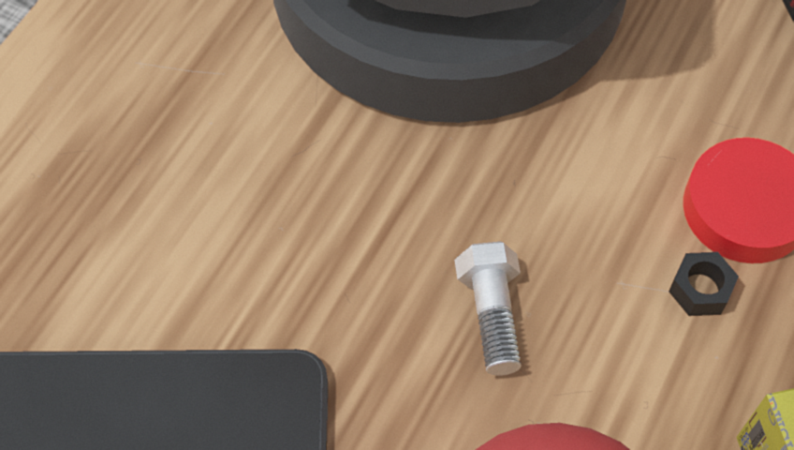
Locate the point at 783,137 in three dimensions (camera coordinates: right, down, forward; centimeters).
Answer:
(14.3, -3.2, 45.8)

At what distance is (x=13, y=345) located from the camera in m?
0.419

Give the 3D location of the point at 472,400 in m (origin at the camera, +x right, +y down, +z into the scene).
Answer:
(0.025, 0.058, 0.409)

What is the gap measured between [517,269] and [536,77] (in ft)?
0.239

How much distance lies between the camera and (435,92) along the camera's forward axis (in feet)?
1.446

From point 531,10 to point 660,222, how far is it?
0.291 feet

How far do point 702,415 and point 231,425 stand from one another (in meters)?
0.154

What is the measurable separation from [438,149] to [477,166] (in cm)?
1.6

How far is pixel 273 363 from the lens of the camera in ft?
1.335

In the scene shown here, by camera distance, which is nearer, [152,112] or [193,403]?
[193,403]

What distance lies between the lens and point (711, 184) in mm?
434

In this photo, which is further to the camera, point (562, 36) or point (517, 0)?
point (562, 36)

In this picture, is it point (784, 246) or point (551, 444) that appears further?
point (784, 246)

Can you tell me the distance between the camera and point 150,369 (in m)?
0.406

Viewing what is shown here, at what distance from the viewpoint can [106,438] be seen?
1.295ft

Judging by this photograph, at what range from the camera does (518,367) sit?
40.4cm

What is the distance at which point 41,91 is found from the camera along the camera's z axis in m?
0.470
